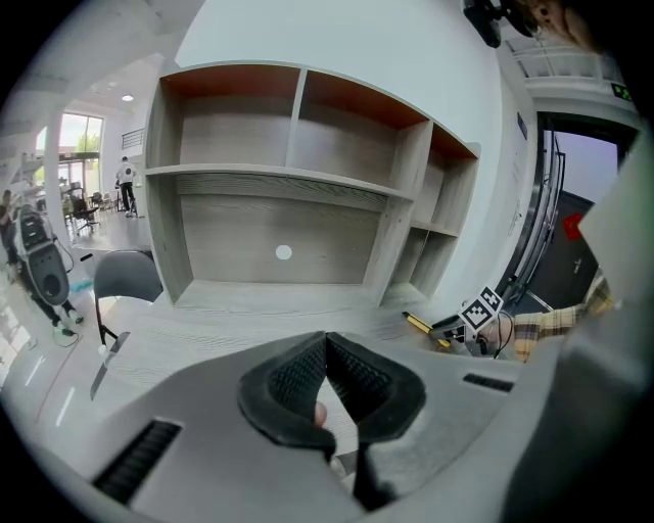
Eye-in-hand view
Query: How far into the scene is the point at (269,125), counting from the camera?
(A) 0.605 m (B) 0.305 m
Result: (B) 0.305 m
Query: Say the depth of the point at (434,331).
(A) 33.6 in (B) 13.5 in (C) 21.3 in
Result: (B) 13.5 in
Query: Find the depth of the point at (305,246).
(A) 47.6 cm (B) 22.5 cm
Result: (A) 47.6 cm
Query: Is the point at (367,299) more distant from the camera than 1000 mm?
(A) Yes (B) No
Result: (B) No
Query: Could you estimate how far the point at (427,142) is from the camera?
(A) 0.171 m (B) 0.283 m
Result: (B) 0.283 m
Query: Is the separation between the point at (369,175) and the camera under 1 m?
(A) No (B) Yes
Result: (B) Yes
